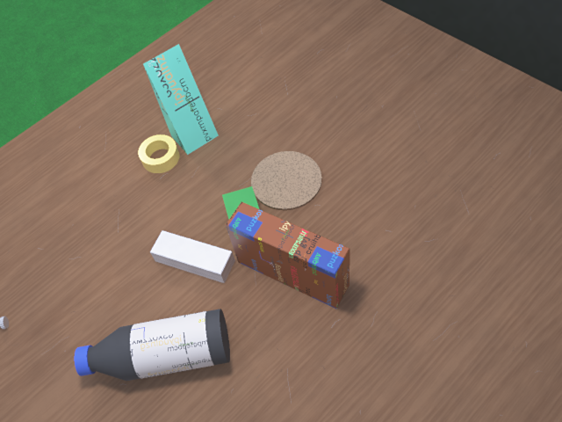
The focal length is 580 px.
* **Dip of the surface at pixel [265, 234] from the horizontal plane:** 0°
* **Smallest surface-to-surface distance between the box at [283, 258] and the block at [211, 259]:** 0.004 m
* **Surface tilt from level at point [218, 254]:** 0°
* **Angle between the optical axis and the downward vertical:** 33°
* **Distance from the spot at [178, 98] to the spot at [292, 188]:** 0.187 m
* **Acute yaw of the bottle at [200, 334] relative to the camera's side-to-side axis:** 9°
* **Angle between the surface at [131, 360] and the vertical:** 52°
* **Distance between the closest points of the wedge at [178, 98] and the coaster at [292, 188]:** 0.080 m
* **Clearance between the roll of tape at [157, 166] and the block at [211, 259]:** 0.107 m
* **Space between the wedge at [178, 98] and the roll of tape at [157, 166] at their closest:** 0.006 m
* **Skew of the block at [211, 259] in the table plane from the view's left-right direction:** 21°
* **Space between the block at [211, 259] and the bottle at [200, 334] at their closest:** 0.047 m
